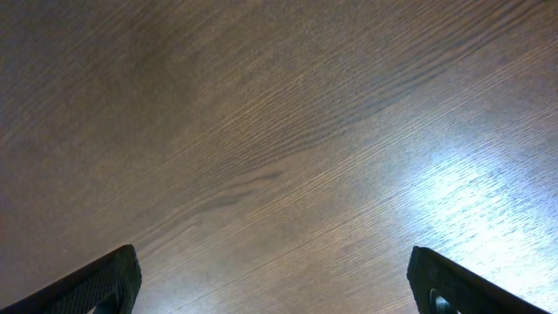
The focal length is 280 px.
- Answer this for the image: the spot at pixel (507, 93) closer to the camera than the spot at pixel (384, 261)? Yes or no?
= Yes
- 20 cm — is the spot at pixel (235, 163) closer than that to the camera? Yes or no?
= No
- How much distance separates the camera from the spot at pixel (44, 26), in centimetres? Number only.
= 25.5
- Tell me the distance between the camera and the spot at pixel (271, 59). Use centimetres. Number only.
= 24.6
